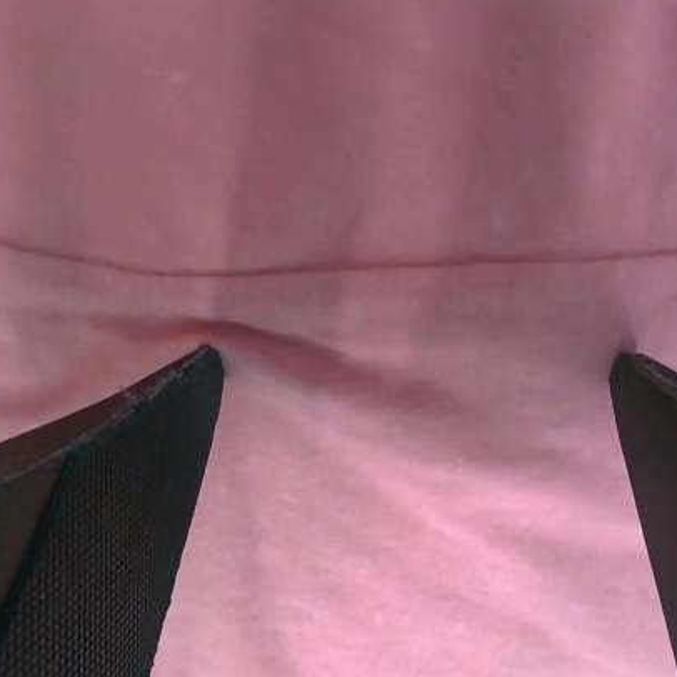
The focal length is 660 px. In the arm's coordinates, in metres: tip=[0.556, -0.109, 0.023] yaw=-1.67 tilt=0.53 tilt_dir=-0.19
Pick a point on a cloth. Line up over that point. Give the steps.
Cloth: at (426, 145)
Where the gripper would land: (421, 353)
Error right in the picture ≈ 0.001 m
Error up in the picture ≈ 0.048 m
Picture right, in the arm's axes = (cos(yaw), sin(yaw)) = (cos(-1.67), sin(-1.67)) = (-0.099, -0.995)
Picture up, in the arm's axes = (-sin(yaw), cos(yaw)) = (0.995, -0.099)
Move = error right × picture right + error up × picture up = 0.001 × (-0.099, -0.995) + 0.048 × (0.995, -0.099) = (0.048, -0.006) m
Target = tip + move = (0.556, -0.109) + (0.048, -0.006) = (0.604, -0.115) m
Distance to move = √(0.048² + (-0.006)²) = 0.048 m
Lined up before moving (within 0.02 m)? 0.048 ≥ 0.02, so no
